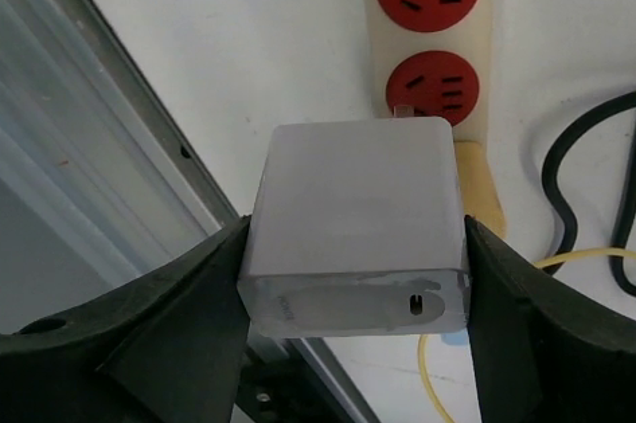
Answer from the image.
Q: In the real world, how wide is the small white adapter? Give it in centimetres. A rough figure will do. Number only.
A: 5
